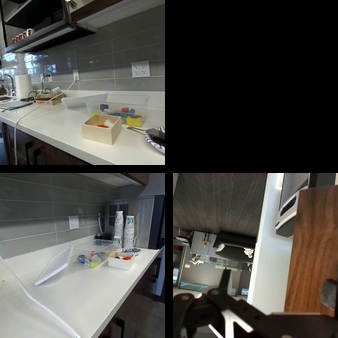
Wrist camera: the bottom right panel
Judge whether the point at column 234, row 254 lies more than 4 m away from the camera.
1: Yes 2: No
1
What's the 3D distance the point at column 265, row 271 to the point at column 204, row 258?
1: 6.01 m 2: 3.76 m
1
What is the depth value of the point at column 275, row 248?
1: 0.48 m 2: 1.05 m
2
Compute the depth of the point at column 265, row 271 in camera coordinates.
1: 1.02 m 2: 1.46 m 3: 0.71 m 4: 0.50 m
1
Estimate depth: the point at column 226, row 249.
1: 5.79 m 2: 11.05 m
1
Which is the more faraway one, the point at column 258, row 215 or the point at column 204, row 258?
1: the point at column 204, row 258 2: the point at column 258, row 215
1
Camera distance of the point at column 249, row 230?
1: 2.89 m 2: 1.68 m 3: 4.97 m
3
